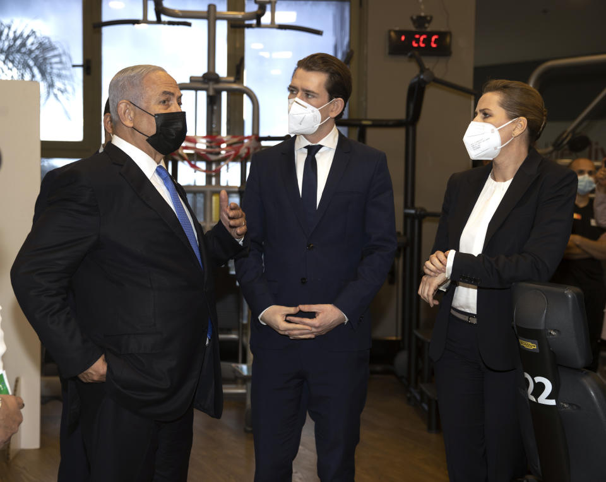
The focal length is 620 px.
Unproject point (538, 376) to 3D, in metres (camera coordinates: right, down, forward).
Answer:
(0.57, 0.33, 1.52)

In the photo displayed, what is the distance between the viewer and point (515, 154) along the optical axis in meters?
1.97

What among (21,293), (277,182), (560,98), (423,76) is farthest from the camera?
(560,98)

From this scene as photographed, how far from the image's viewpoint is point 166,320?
1634 mm

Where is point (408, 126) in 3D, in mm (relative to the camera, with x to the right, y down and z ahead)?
(672, -728, 3957)

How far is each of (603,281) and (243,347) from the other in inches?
99.8

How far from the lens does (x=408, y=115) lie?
3.91 m

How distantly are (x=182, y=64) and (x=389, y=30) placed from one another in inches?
64.4

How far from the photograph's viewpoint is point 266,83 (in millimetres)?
4949

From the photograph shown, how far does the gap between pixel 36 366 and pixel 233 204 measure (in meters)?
1.94

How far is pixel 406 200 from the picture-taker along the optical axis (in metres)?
4.03

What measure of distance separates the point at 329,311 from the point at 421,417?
2.17m

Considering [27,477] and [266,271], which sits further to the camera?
[27,477]

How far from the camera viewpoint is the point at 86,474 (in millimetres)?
1794

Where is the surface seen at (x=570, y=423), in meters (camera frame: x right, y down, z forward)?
(0.63, 0.43, 1.47)

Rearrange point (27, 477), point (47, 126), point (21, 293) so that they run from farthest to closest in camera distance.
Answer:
point (47, 126) → point (27, 477) → point (21, 293)

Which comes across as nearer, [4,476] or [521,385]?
[521,385]

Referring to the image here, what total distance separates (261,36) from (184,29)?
602 mm

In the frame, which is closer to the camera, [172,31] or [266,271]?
[266,271]

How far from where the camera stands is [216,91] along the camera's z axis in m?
3.96

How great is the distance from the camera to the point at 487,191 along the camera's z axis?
2.02 meters

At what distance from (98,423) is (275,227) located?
2.57 ft

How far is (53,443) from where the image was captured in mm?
3254
